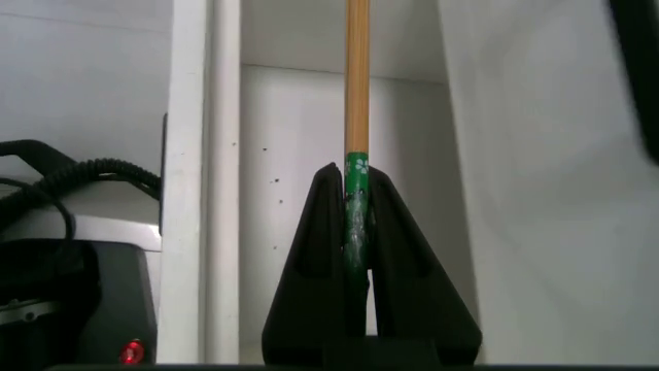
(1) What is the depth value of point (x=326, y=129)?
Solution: 0.363 meters.
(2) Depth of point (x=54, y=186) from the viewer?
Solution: 0.406 meters.
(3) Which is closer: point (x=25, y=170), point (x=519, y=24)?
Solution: Point (x=519, y=24).
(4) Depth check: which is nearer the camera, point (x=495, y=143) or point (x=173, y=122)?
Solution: Point (x=173, y=122).
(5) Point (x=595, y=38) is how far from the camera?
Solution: 0.136 meters.
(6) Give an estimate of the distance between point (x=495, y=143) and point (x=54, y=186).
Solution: 0.478 meters.
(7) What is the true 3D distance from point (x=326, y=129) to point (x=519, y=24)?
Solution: 0.215 meters.
